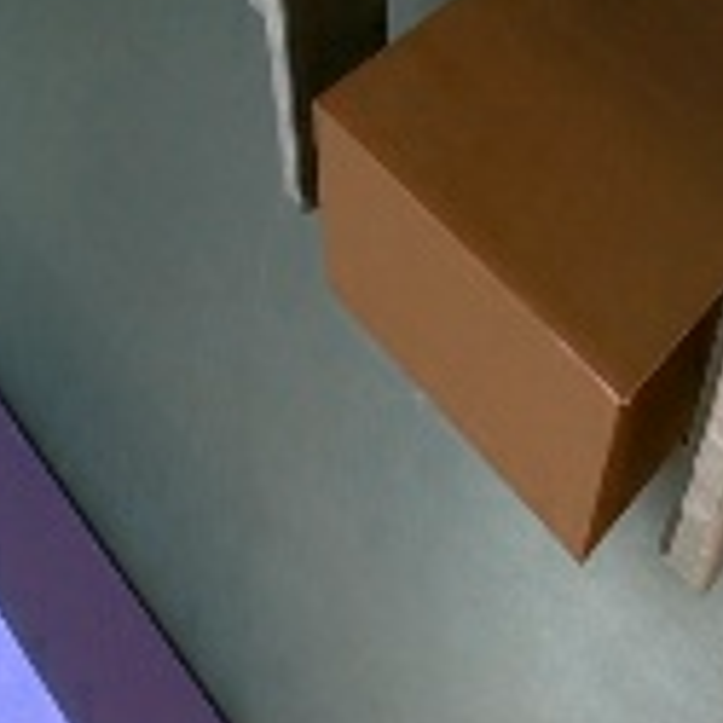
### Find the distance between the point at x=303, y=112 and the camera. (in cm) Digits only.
16.2

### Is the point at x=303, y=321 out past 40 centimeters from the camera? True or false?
false

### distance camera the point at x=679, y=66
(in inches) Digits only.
5.8

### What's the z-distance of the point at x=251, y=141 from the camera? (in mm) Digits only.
270

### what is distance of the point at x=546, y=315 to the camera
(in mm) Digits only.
120

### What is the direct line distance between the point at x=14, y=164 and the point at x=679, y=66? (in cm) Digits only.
23.8

